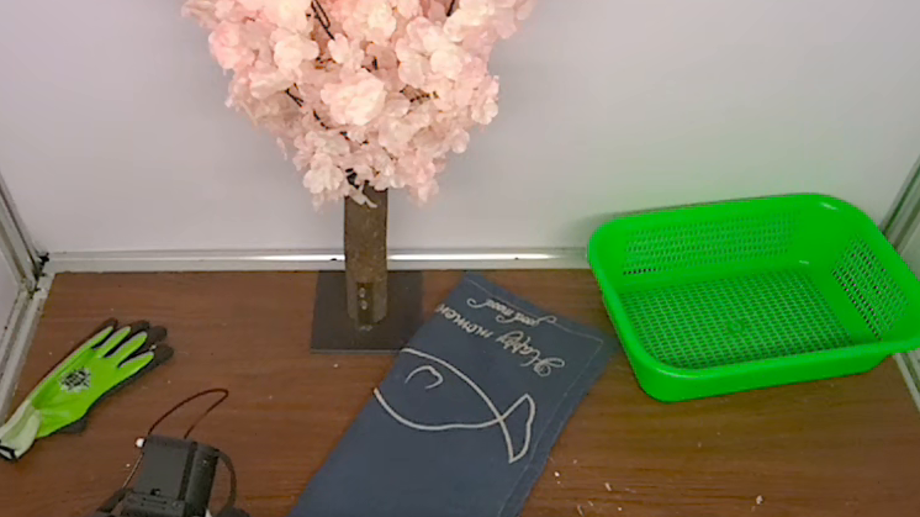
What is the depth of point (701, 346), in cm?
113.1
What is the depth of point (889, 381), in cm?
110.8
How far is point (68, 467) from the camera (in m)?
1.038
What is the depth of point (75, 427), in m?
1.058
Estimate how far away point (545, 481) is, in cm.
100.9
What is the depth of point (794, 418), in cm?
107.8
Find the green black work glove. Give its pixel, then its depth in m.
(123, 349), 1.115 m
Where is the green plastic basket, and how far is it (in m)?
(750, 295), 1.190 m
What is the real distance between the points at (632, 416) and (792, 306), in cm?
28.8
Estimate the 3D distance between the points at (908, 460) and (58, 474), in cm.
99.6
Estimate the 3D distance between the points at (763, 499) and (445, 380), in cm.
38.6
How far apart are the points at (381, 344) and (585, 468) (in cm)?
29.9
